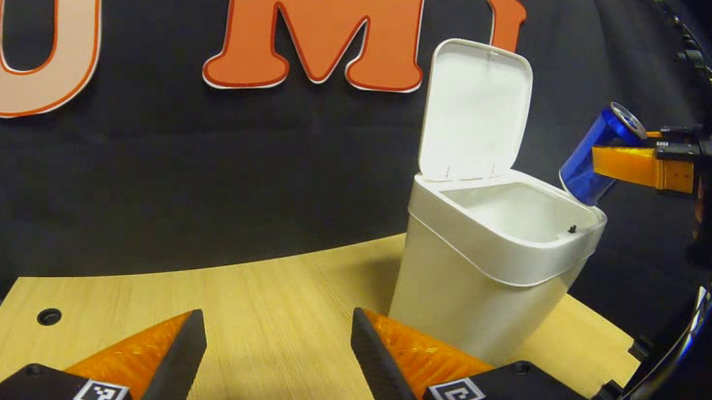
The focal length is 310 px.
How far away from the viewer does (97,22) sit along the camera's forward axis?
212 mm

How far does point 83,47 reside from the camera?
0.219m

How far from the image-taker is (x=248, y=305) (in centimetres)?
48.2

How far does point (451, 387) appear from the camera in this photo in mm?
76

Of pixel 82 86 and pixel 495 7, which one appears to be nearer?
pixel 82 86

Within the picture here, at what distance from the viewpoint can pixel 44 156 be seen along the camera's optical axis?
0.259 meters

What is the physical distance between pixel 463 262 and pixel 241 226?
36.9 cm

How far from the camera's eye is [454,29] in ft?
1.603

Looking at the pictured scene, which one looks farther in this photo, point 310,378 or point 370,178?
point 370,178

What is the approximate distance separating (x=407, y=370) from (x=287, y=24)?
16.76 inches

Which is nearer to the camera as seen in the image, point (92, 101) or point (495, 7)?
point (92, 101)

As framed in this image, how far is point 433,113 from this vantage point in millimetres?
353

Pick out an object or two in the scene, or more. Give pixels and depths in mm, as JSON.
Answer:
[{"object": "bin", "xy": [491, 266], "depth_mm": 252}, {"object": "wooden counter", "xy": [260, 304], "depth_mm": 488}]

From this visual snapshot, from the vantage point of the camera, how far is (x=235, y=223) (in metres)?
0.490

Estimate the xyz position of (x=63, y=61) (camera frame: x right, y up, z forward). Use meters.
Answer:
(-0.343, 0.199, 0.211)

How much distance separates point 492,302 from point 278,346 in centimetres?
31.9

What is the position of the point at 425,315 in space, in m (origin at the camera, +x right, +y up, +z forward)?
(0.095, -0.162, 0.358)

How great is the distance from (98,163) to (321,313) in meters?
0.443
